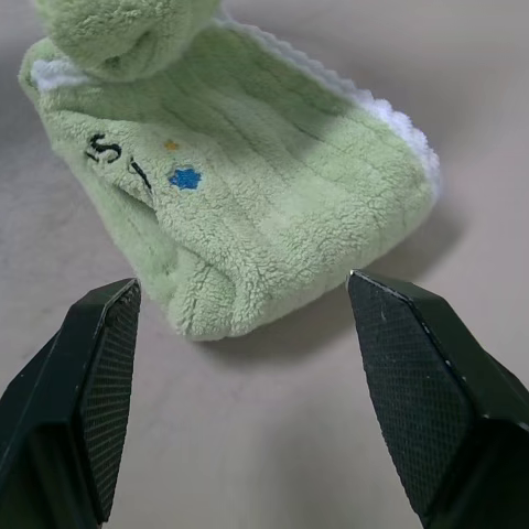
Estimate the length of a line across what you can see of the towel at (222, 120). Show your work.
Physical size ~ 10.9 cm
Edges: (94, 204), (313, 61)
Size in the image = sqrt((313 - 94)**2 + (204 - 61)**2) = 262 px
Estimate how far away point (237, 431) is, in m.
0.140
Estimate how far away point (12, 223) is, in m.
0.193
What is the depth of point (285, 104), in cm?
18.0
